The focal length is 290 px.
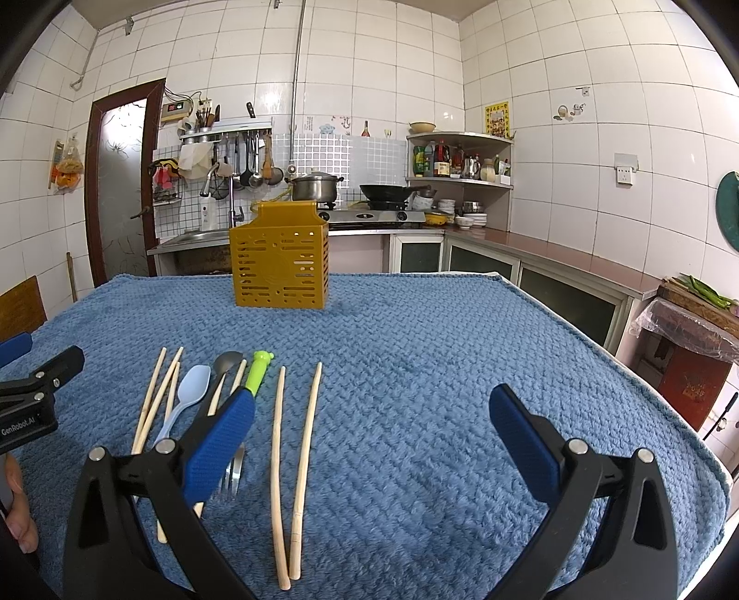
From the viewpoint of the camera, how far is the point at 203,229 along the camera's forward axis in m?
1.490

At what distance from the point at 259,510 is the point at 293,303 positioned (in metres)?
0.336

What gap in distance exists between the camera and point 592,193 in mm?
1077

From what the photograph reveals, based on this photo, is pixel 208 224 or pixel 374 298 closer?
pixel 374 298

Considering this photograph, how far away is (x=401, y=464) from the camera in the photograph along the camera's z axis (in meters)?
0.182

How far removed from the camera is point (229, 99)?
1.302 metres

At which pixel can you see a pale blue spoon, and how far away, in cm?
(192,383), 23.6 cm

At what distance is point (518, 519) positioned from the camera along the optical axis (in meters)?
0.126

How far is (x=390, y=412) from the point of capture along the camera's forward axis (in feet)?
0.770

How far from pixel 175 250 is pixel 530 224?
1971 mm

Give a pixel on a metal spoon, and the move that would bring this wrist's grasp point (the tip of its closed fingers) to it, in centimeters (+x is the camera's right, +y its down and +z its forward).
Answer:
(227, 363), offset (-15.7, 2.9, 15.0)

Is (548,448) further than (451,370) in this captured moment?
No

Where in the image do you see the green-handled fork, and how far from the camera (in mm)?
(257, 376), 258 mm

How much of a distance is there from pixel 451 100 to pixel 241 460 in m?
2.513

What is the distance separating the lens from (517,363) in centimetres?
30.3

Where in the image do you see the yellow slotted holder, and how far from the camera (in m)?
(281, 266), 0.419 m

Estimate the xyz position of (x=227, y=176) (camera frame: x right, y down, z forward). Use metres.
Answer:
(-0.832, -0.740, 1.391)

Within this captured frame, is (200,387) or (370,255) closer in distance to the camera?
(200,387)

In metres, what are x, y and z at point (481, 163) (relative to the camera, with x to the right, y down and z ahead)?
(0.801, -1.005, 1.750)

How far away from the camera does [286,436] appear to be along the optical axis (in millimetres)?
202

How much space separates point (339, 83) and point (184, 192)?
1258 millimetres
